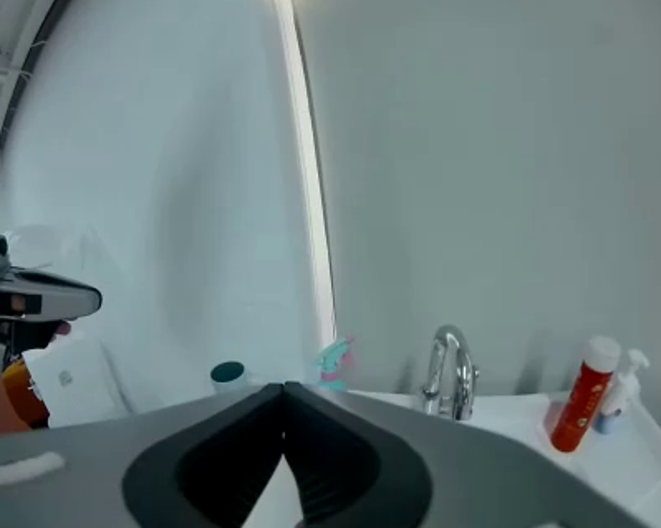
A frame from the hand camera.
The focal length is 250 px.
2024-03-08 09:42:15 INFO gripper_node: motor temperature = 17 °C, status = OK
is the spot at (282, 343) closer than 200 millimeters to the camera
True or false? false
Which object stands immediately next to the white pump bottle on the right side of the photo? A red container with a white cap
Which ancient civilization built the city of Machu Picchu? The Inca civilization
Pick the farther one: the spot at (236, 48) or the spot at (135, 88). the spot at (135, 88)
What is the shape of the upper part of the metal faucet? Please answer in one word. Curved
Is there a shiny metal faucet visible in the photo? Yes, a shiny metal faucet is visible.
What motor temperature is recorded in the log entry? 17 °C
